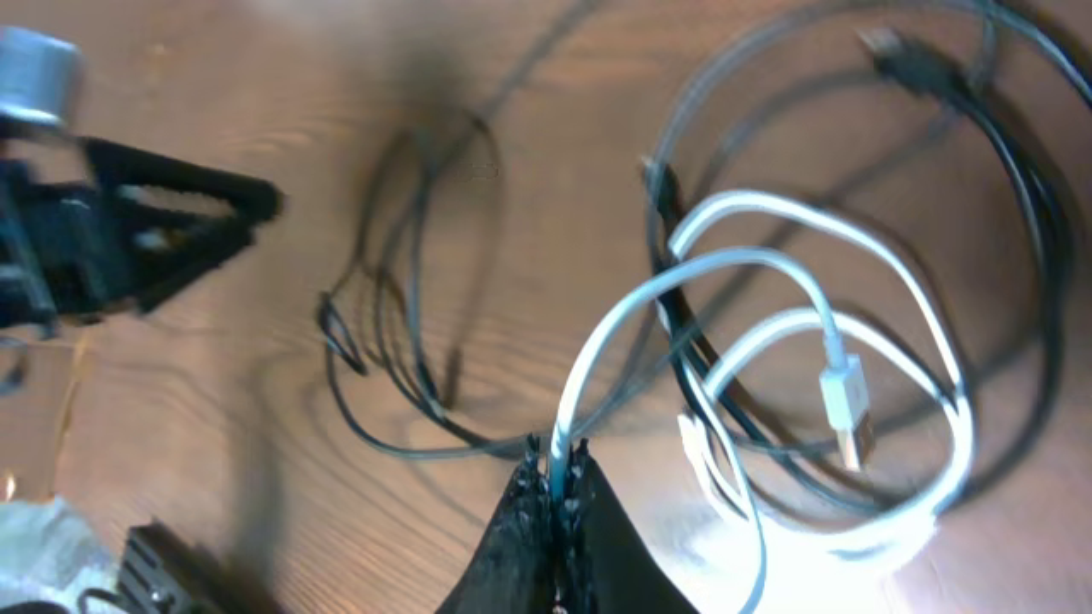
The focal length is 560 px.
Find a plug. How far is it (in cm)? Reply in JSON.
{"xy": [843, 384], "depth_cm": 20.7}
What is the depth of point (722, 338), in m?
0.24
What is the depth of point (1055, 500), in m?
0.17
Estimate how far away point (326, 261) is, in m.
0.44
